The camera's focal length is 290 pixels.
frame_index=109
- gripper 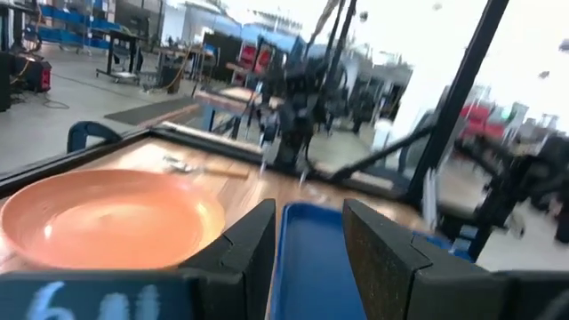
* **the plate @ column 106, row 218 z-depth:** 40cm
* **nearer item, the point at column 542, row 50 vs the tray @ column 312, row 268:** the tray @ column 312, row 268
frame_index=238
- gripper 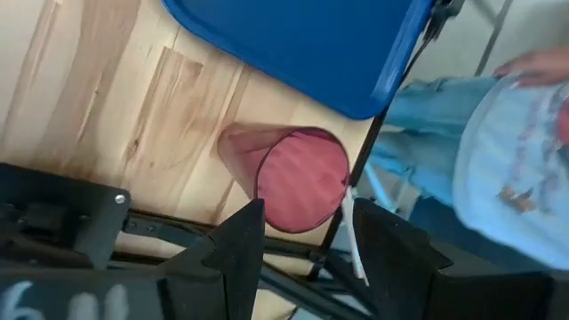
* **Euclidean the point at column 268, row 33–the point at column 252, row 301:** 33cm
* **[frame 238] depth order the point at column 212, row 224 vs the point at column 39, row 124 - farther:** the point at column 212, row 224
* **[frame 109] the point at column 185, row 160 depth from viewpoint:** 68cm
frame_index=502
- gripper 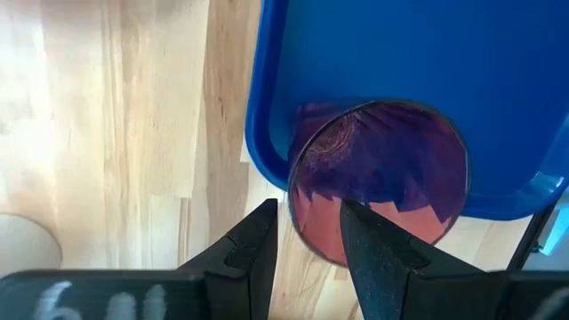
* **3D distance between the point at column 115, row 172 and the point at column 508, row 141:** 42cm
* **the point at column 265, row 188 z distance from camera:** 31cm
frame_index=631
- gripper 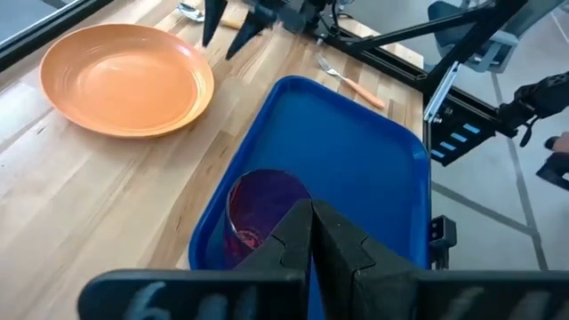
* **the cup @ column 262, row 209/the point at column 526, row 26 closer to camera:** the cup @ column 262, row 209
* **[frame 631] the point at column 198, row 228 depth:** 38cm
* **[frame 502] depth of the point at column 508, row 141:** 32cm
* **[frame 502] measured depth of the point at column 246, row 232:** 8cm
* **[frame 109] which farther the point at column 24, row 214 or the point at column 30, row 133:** the point at column 30, row 133
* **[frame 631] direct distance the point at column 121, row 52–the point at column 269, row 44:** 31cm
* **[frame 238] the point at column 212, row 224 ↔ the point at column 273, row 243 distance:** 10cm
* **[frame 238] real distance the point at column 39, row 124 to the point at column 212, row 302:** 32cm
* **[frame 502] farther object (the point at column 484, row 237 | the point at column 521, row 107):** the point at column 484, row 237
